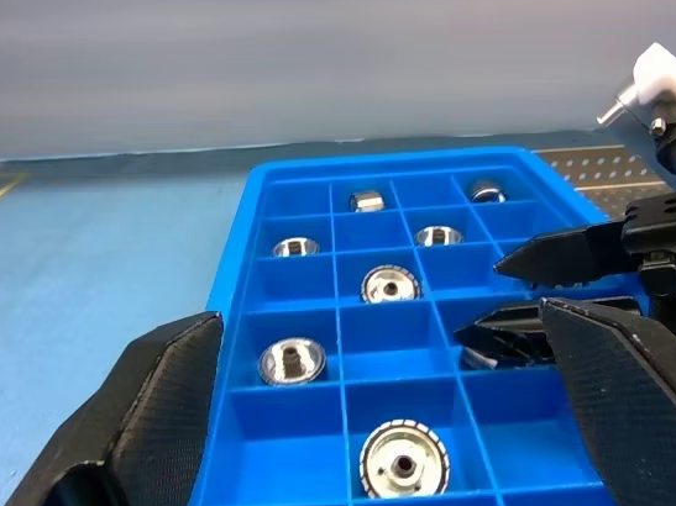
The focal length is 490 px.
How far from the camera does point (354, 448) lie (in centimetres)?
23.2

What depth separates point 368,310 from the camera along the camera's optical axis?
277 mm

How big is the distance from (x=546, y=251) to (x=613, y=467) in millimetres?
194

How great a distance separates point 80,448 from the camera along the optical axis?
0.198 feet

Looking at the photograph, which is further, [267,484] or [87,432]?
[267,484]

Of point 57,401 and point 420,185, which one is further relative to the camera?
point 420,185

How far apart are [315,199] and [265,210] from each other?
43 mm

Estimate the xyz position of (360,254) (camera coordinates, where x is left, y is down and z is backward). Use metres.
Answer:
(-0.014, 0.001, -0.316)

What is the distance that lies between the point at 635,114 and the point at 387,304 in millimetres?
151

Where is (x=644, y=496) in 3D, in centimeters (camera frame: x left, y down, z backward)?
(-4.5, 3.6, -7.1)

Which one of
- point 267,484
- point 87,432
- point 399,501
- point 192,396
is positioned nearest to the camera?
point 87,432

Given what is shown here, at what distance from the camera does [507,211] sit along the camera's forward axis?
1.170ft

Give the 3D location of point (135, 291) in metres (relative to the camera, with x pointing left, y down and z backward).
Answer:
(0.174, 0.033, -0.416)

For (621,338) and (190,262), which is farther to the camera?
(190,262)

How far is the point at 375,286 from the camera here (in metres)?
0.303

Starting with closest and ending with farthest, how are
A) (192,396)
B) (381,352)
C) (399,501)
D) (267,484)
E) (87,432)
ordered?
1. (87,432)
2. (192,396)
3. (399,501)
4. (267,484)
5. (381,352)

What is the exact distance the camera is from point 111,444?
60mm

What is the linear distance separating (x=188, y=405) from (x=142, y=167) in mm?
646

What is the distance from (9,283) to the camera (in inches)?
17.18

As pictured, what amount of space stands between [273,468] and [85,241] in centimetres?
36.7

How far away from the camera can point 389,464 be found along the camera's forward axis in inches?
8.07

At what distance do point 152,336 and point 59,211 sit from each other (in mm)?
561

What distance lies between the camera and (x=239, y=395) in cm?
23.0
